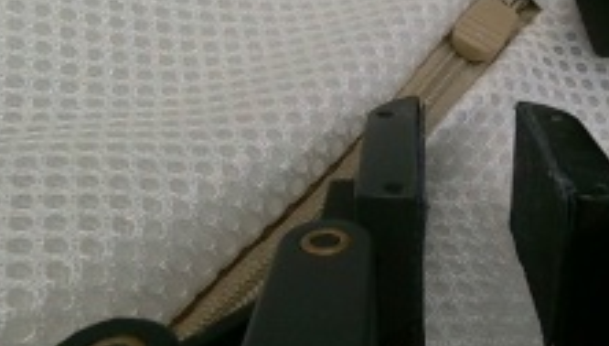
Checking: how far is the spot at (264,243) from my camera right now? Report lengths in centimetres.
roughly 10.0 centimetres
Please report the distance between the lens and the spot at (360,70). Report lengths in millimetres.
roughly 104 millimetres
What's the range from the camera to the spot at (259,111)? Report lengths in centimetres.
roughly 10.0 centimetres
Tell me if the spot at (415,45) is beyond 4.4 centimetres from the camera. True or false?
true
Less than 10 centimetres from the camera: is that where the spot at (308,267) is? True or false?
true
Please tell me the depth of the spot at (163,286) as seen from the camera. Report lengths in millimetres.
roughly 90 millimetres
